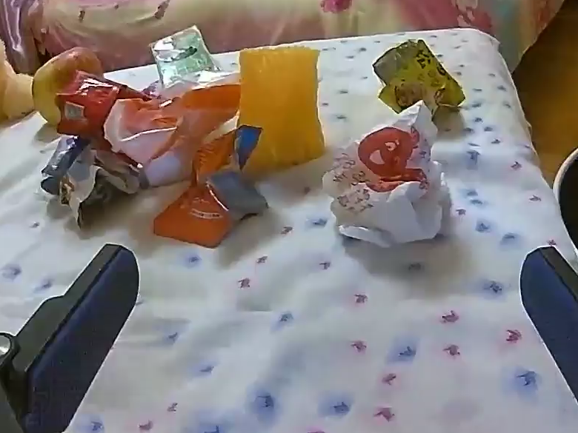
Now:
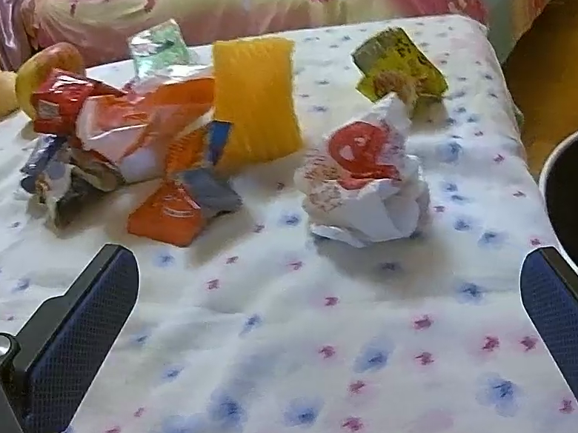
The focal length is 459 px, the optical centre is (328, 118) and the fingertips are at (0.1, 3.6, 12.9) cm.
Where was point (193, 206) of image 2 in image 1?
[222, 208]
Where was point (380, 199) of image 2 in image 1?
[409, 201]
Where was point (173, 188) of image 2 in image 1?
[202, 190]
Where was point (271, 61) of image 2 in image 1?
[297, 69]
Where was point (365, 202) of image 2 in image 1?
[395, 204]
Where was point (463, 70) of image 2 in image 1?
[478, 82]
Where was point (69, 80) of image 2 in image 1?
[95, 83]
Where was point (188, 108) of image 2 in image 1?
[215, 113]
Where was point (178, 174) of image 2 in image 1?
[207, 176]
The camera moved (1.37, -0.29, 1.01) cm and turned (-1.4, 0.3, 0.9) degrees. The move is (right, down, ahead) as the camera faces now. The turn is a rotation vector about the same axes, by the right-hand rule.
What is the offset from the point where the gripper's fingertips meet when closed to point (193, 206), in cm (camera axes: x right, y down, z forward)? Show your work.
Match in image 1: (222, 208)
Lens distortion: too large to triangulate
Estimated depth ~ 24.9 cm
Right of the camera ~ -7.6 cm
Down from the camera ~ 5.0 cm
Offset = (right, down, depth) - fingertips = (-7.6, 5.0, 24.9) - (0.1, 3.6, 12.9) = (-7.7, 1.4, 12.0) cm
If I closed now, would that point be between the fingertips? no
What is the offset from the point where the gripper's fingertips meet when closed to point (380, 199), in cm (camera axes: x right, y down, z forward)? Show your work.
Match in image 1: (409, 201)
Lens distortion: small
Corrected for the turn = (409, 201) rotated by (1.4, -0.3, -0.9) degrees = (407, 188)
Parallax in x = 407 - 380 = 27 px
Pixels from centre = 407 - 328 = 79 px
Depth = (focal length * move right - pixels from centre * move ahead) / parallax = (459 * 1.37 - 79 * 1.01) / 27 = (628.83 - 79.79) / 27 = 549.04 / 27 = 20.3 cm
Right of the camera = (x - centre x) * depth / focal length = (380 - 328) * 20.3 / 459 = 2.3 cm
Down from the camera = (y - centre y) * depth / focal length = (199 - 118) * 20.3 / 459 = 3.6 cm
Offset = (right, down, depth) - fingertips = (2.3, 3.6, 20.3) - (0.1, 3.6, 12.9) = (2.2, 0.0, 7.4) cm
If I closed now, would that point be between the fingertips? no
